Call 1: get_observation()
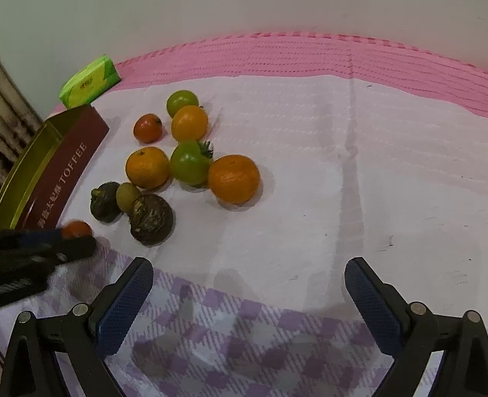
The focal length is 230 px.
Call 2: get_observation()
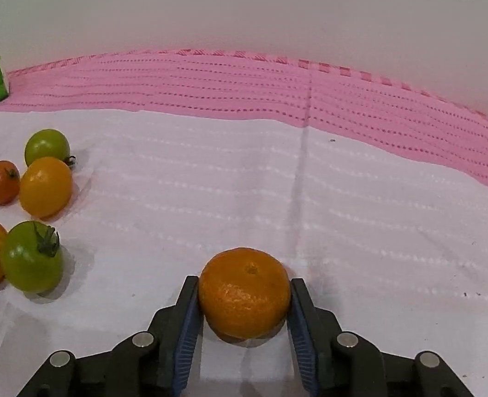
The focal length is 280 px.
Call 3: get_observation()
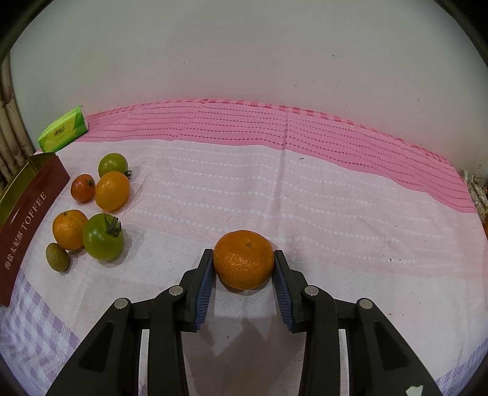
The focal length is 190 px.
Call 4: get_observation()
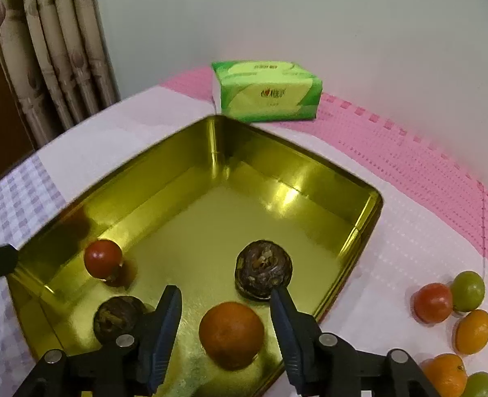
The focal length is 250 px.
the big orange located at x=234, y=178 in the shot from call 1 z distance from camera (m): 0.15
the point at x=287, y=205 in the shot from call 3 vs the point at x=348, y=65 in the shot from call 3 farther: point at x=348, y=65 in the shot from call 3
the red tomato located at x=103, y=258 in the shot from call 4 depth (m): 0.15
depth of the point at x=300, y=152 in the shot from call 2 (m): 0.19
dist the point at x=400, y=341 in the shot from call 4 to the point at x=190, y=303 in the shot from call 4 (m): 0.16
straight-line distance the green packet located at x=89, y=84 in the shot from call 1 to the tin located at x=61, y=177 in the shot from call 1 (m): 0.25
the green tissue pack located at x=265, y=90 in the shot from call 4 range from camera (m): 0.29
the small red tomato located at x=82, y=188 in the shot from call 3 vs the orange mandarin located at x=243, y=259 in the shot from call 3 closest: orange mandarin
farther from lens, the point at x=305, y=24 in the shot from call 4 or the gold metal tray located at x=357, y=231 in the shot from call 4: point at x=305, y=24 in the shot from call 4
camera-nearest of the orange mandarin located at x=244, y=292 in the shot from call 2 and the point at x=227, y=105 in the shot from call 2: orange mandarin located at x=244, y=292 in the shot from call 2
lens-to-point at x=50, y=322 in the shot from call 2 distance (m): 0.11
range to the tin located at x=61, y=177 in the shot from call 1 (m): 0.22
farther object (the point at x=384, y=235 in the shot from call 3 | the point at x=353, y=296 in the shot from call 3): point at x=384, y=235 in the shot from call 3
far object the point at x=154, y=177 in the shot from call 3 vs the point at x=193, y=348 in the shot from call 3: point at x=154, y=177 in the shot from call 3
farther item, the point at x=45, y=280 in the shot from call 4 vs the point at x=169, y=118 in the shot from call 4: point at x=169, y=118 in the shot from call 4
